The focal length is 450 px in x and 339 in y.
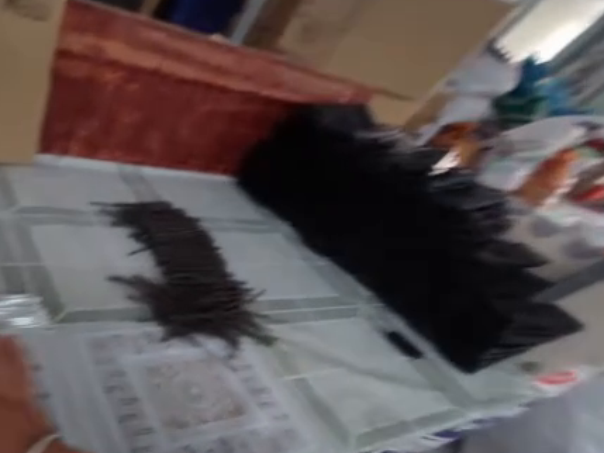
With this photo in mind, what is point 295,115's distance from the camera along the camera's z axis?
0.928 metres

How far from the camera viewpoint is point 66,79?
0.635 m

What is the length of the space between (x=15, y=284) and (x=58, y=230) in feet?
0.502

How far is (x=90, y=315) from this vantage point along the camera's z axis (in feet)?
1.458

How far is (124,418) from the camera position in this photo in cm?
35.5

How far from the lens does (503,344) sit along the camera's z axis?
0.786 m

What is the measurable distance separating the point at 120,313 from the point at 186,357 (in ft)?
0.333

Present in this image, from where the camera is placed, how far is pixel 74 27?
24.16 inches

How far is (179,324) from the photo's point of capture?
507mm

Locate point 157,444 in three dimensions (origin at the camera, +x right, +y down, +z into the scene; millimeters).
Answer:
(-118, 259, 352)

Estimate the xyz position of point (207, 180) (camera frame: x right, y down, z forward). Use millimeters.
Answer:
(-187, -127, 935)

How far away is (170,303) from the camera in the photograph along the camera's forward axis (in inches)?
21.10

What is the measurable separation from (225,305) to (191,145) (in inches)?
18.78

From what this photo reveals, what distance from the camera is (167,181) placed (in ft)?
2.814

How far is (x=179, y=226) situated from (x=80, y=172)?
24.5 centimetres

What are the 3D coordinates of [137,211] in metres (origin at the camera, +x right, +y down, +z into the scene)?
(-0.252, -0.039, 0.693)
